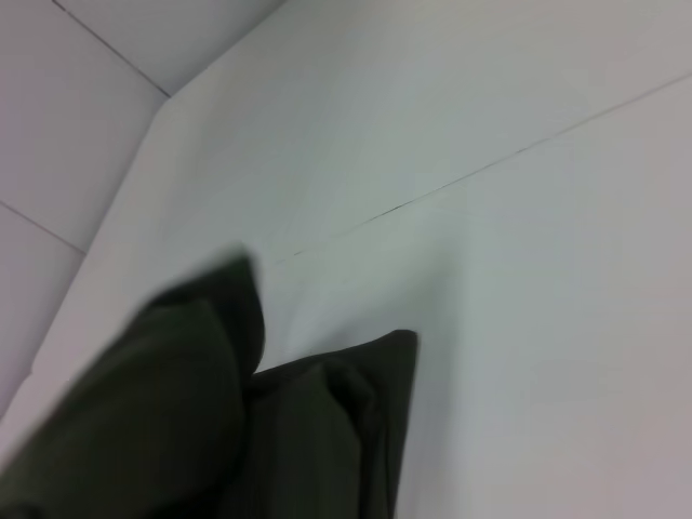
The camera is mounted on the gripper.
Depth estimate for the point at [442, 484], please.
That's 33.6 cm.

Depth estimate for the point at [444, 256], please.
That's 43.0 cm.

Depth estimate for the point at [421, 125], please.
That's 55.0 cm.

